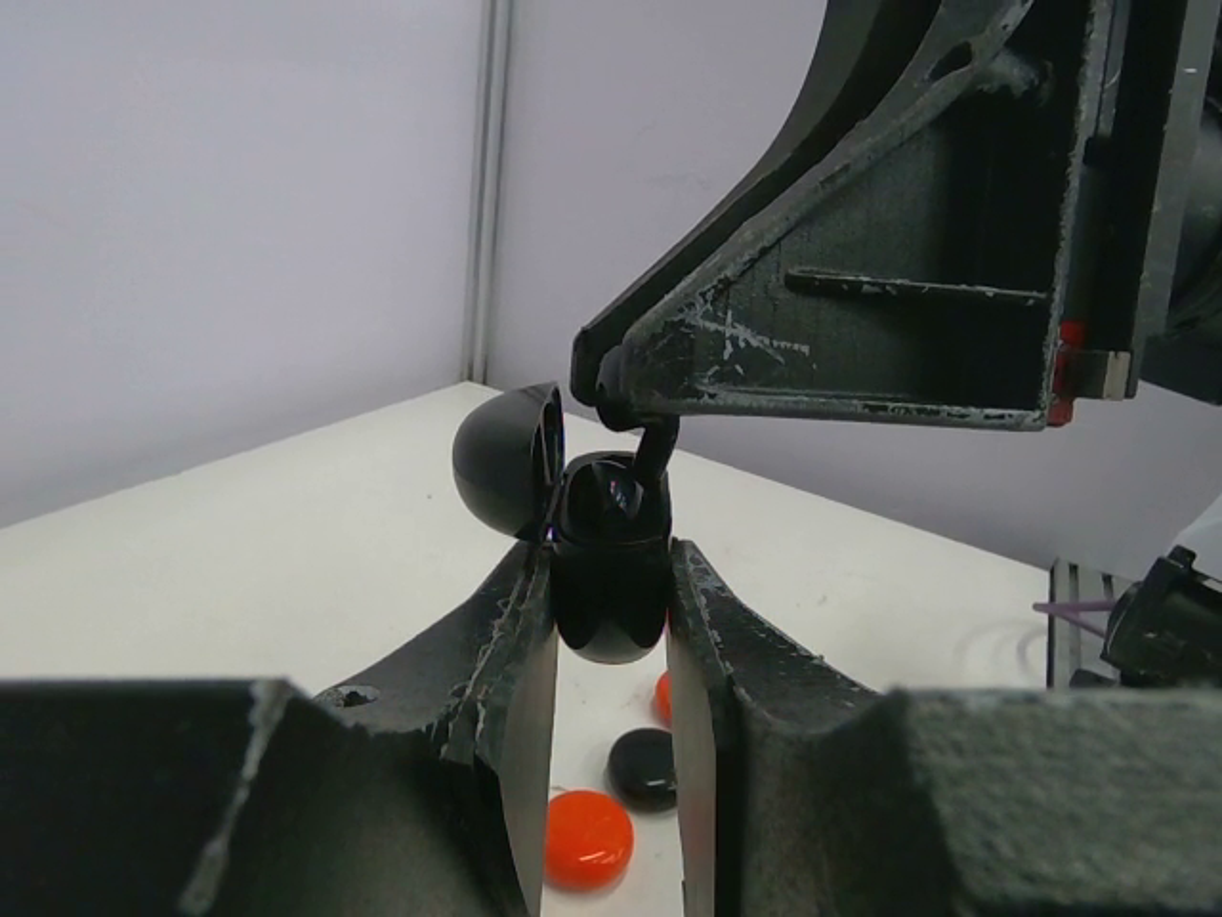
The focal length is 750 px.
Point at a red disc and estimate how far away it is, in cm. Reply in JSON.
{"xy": [587, 854], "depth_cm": 34.4}
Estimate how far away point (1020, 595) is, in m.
0.66
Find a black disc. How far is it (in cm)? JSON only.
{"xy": [642, 782], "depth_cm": 39.0}
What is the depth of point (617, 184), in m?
0.86
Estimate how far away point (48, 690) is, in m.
0.04
